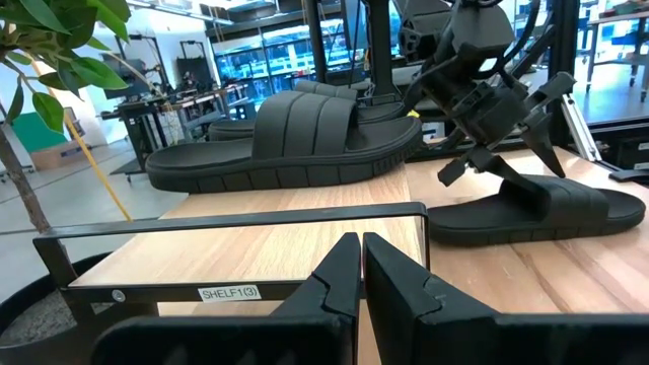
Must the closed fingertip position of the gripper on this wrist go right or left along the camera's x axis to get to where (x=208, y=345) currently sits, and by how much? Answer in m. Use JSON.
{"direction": "left", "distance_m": 0.023}

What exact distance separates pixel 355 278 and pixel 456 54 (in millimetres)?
348

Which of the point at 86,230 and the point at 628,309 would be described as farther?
the point at 628,309

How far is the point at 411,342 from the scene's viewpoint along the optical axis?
0.063 meters

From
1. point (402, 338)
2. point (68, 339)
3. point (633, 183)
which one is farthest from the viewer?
point (633, 183)

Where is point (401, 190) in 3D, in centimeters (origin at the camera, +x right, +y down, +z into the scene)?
(5.4, 0.3, 24.2)

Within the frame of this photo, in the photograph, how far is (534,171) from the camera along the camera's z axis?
0.584m

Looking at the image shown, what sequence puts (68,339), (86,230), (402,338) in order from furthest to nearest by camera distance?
(68,339)
(86,230)
(402,338)

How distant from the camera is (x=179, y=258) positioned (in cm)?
19.6

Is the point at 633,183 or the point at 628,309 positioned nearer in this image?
the point at 628,309

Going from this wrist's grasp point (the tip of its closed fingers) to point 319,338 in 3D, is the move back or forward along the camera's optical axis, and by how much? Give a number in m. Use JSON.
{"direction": "back", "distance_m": 0.074}

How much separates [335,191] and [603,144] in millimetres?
714

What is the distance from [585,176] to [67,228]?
0.681 metres

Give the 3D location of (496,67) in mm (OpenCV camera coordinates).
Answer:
(188, -131, 362)

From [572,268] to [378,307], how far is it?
0.366 metres

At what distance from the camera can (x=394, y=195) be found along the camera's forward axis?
0.237m

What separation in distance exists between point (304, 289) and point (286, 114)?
0.220 metres

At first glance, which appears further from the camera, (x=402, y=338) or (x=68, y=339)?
(x=68, y=339)

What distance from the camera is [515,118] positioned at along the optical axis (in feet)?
1.166

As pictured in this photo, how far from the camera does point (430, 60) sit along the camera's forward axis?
1.295 feet

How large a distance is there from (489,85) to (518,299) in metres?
0.227

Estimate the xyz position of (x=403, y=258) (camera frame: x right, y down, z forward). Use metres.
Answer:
(0.019, 0.018, 0.084)

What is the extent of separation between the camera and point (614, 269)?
1.102ft

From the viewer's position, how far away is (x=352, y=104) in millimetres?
294

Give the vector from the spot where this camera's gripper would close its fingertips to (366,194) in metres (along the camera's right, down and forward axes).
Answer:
(0.019, -0.013, 0.135)

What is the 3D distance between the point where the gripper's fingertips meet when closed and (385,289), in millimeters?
32

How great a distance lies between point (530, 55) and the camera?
645mm
